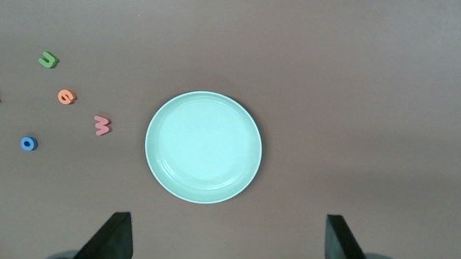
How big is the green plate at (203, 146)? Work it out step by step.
Physical size ≈ 20.0 cm
Edges: (145, 147), (262, 147)
Apparent size = 262 - 145 = 117 px
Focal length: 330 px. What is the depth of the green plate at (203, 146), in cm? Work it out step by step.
Depth = focal length * physical size / apparent size = 330 * 20.0 / 117 = 56.4 cm
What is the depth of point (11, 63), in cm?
57.3
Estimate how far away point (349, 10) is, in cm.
53.3
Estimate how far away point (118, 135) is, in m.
0.59
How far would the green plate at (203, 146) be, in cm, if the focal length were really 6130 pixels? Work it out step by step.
Depth = focal length * physical size / apparent size = 6130 * 20.0 / 117 = 1047.9 cm
